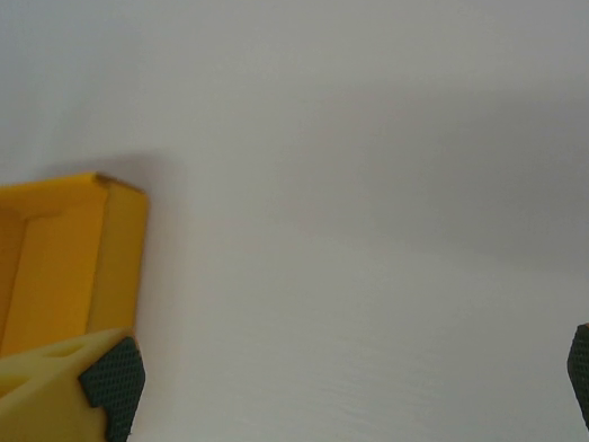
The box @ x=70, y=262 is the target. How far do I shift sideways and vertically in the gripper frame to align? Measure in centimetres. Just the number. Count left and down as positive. 18.8, 10.1
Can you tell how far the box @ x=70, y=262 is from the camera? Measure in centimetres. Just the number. 28.7
